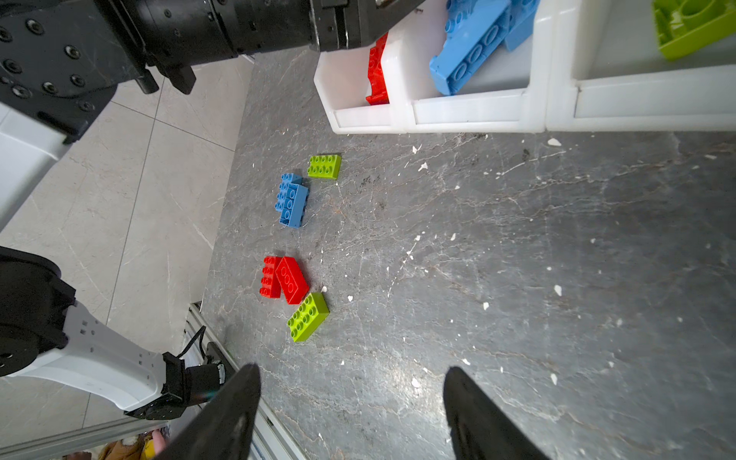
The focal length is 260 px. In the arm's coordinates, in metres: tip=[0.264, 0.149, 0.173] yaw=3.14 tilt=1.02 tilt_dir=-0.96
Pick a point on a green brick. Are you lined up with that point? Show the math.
Green brick: pixel (312, 312)
Where the gripper would land, going straight down: (487, 342)
Offset right in the picture ≈ -0.200 m
Offset up in the picture ≈ 0.026 m
Picture right, in the arm's axes = (cos(yaw), sin(yaw)) = (cos(3.14), sin(3.14)) = (-1.000, 0.002)
Picture up, in the arm's axes = (-sin(yaw), cos(yaw)) = (-0.002, -1.000)
Move = offset right * picture right + offset up * picture up = -0.200 * (-1.000, 0.002) + 0.026 * (-0.002, -1.000) = (0.200, -0.026) m
New position = tip + move = (0.264, 0.149) + (0.200, -0.026) = (0.464, 0.123) m
Distance to move = sqrt(0.200^2 + (-0.026)^2) = 0.202 m
Lined up (within 0.02 m)? 0.202 >= 0.02, so no
